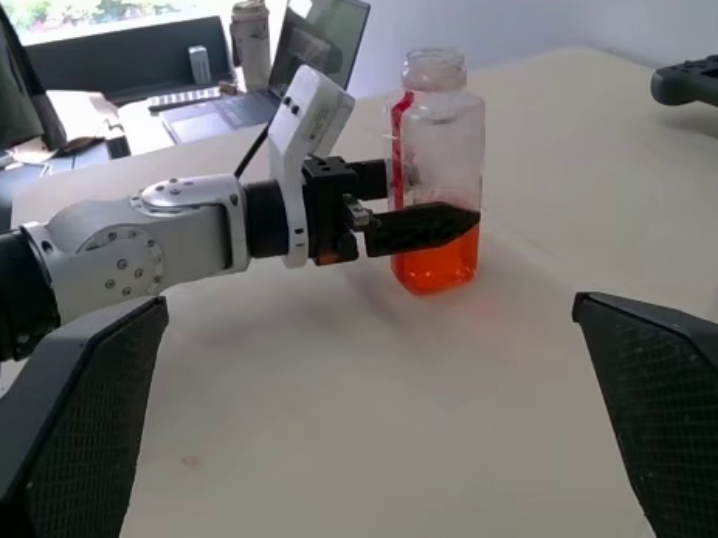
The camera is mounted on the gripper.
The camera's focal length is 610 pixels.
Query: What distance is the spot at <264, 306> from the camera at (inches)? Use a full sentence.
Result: The camera depth at the spot at <264, 306> is 16.5 in.
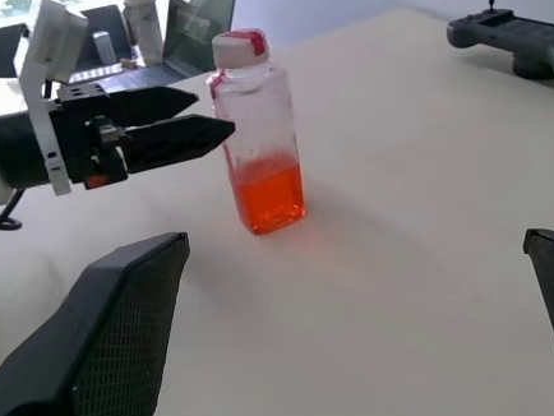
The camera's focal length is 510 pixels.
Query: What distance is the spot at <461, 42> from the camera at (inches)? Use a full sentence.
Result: The camera depth at the spot at <461, 42> is 25.1 in.
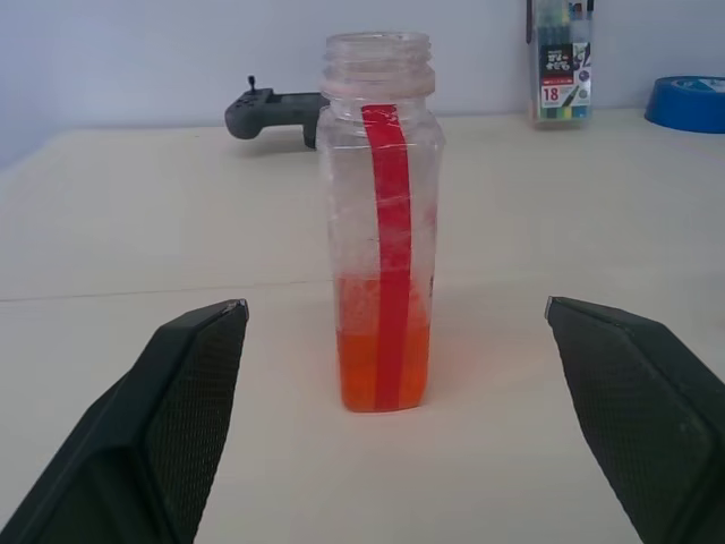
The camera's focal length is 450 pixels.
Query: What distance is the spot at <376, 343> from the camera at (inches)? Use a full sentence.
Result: The camera depth at the spot at <376, 343> is 7.5 in.
